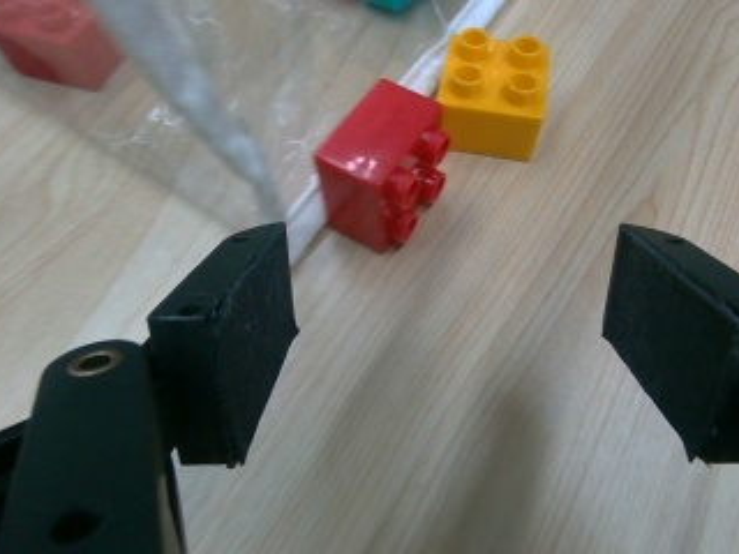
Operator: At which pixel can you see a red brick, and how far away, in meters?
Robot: column 377, row 178, 0.12 metres
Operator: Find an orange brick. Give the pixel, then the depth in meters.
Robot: column 497, row 77, 0.15 metres
